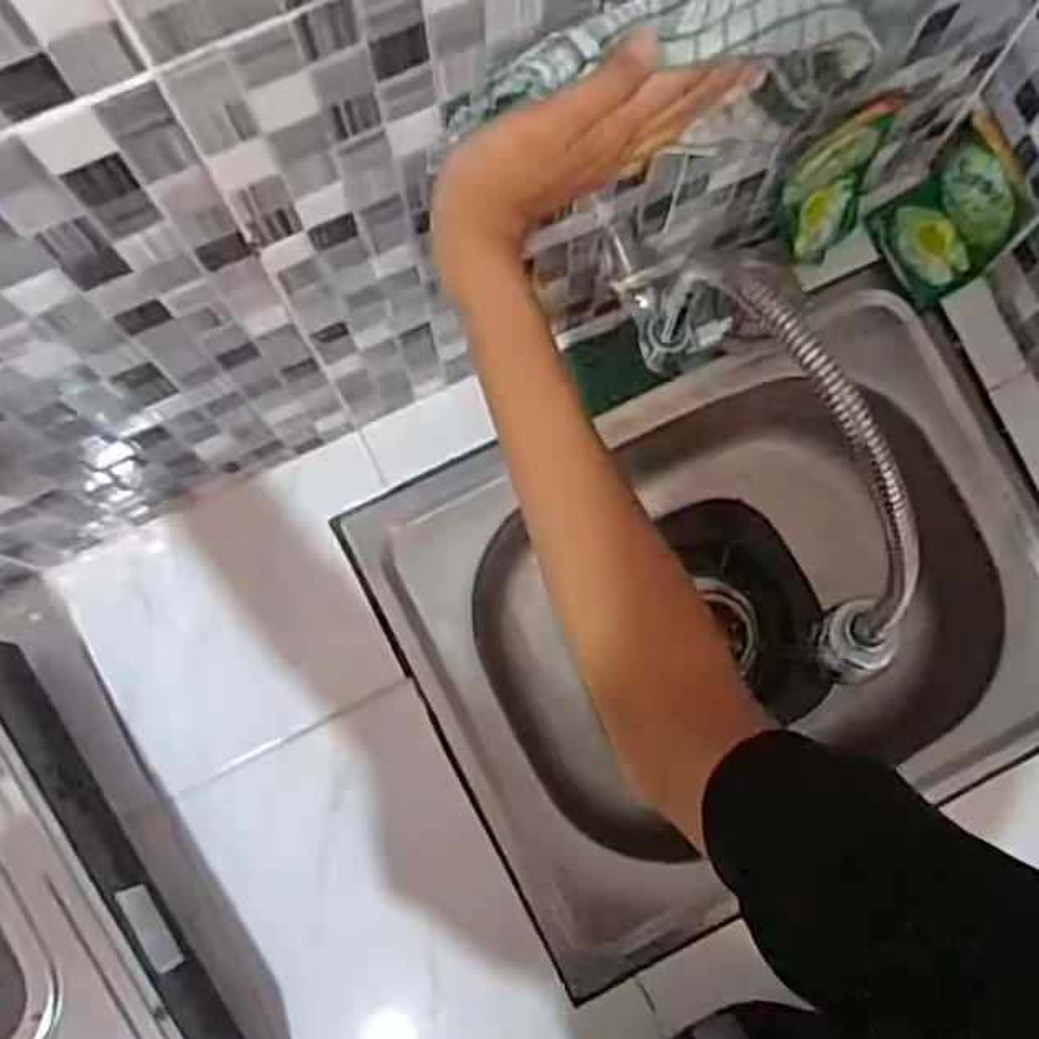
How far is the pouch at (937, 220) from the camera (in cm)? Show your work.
Endpoints: (893, 273), (1012, 155)
Physical span ~ 12.7 cm
Span in pixels = sqrt((1012 - 893)**2 + (273 - 155)**2) = 168 px
Focal length ~ 950 px
Depth = focal length * physical span / span in pixels = 950 * 12.7 / 168 = 71.8 cm
